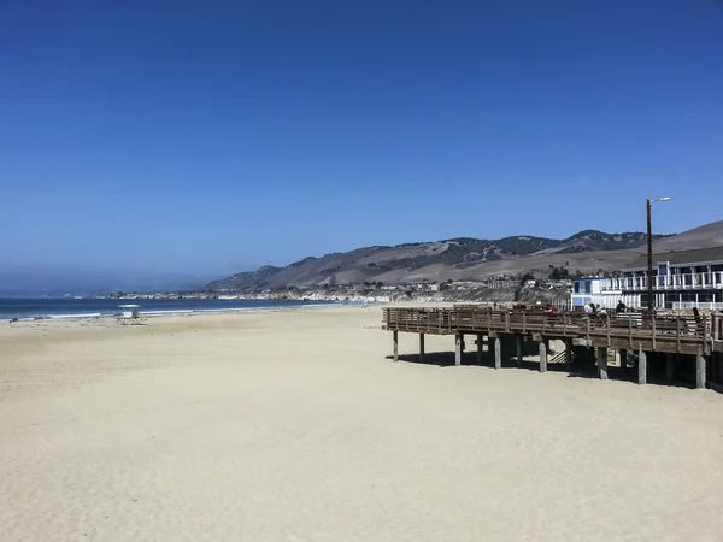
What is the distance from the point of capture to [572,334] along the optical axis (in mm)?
21516

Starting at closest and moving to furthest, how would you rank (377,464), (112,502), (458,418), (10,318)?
(112,502), (377,464), (458,418), (10,318)

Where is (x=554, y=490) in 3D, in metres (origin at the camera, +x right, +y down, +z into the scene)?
(3.30, 3.75, 9.96)

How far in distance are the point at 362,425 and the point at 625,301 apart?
34.3 m

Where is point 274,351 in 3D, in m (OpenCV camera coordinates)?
(-5.03, 4.62, 33.69)

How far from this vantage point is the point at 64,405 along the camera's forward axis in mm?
17703

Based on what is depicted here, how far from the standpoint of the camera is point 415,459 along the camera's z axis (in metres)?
11.9

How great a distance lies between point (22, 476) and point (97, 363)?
18103 mm

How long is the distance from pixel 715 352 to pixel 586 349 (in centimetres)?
767

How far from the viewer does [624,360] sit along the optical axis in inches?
859

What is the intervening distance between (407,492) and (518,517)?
78.6 inches

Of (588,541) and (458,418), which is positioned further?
(458,418)

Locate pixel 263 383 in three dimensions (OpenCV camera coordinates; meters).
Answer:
(-3.62, 4.16, 21.56)

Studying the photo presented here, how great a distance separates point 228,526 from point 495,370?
55.4 ft

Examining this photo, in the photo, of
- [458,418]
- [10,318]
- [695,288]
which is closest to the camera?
[458,418]

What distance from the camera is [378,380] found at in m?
22.0

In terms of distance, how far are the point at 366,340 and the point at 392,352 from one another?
8143mm

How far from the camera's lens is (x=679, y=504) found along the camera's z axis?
923cm

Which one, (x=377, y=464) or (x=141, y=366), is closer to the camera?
(x=377, y=464)

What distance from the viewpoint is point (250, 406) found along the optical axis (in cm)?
1744

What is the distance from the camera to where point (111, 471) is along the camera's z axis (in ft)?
37.3

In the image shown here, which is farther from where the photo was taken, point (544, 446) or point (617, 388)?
point (617, 388)

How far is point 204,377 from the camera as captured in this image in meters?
23.3
